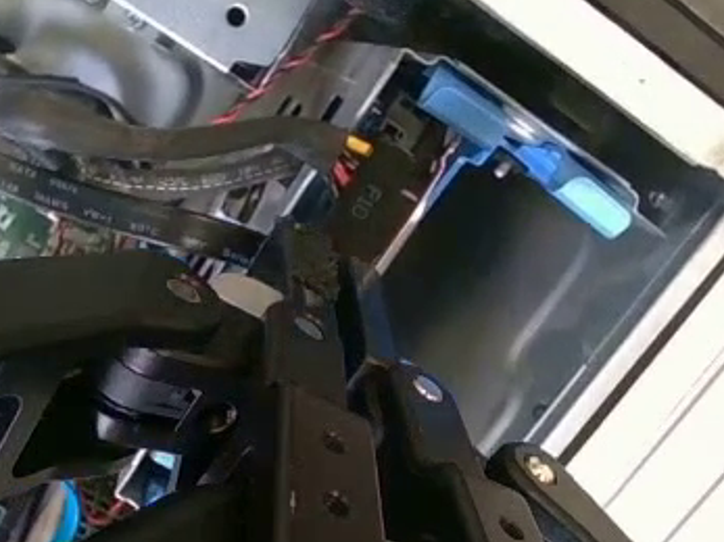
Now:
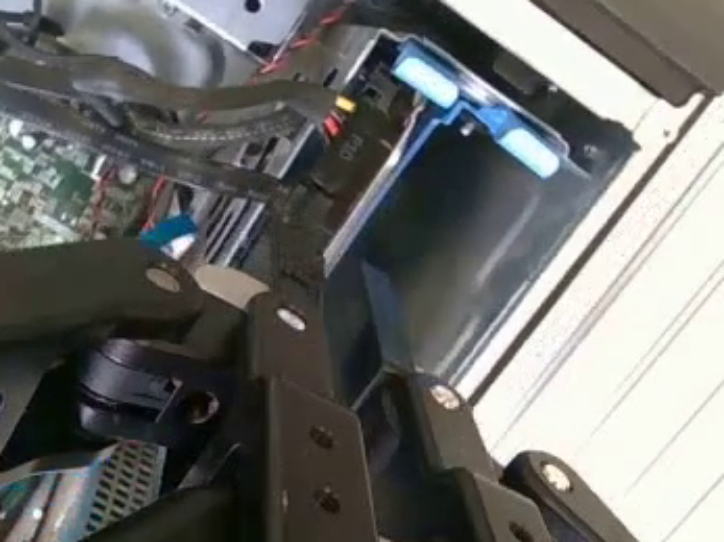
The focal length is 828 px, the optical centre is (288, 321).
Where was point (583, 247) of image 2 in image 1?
[660, 325]
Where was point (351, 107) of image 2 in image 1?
[366, 149]
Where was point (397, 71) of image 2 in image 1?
[425, 104]
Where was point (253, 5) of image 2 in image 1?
[237, 17]
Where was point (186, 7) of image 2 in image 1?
[155, 20]
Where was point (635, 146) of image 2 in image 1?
out of view
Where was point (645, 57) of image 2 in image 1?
out of view
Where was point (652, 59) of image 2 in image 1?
out of view
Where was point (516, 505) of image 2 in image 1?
on the gripper
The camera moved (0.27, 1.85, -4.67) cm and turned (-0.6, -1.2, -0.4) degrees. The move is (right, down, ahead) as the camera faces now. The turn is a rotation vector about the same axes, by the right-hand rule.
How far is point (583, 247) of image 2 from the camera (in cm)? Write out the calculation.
Match in image 1: (660, 325)
Lens distortion: small
Without the rotation = (660, 325) rotated by (0.6, 1.2, 0.4) degrees = (681, 319)
Parallax in x = 681 − 583 = 98 px
Pixels from centre = 681 − 288 = 393 px
Depth = (focal length × move right − pixels from centre × move ahead) / parallax = (828 × 0.27 − 393 × (-4.67)) / 98 = (223.56 − (-1835.31)) / 98 = 2058.87 / 98 = 21.0 cm
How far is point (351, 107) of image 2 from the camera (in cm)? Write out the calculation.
Match in image 1: (366, 149)
Lens distortion: small
Without the rotation = (366, 149) rotated by (0.6, 1.2, 0.4) degrees = (385, 140)
Parallax in x = 385 − 351 = 34 px
Pixels from centre = 385 − 288 = 97 px
Depth = (focal length × move right − pixels from centre × move ahead) / parallax = (828 × 0.27 − 97 × (-4.67)) / 34 = (223.56 − (-452.99)) / 34 = 676.55 / 34 = 19.9 cm
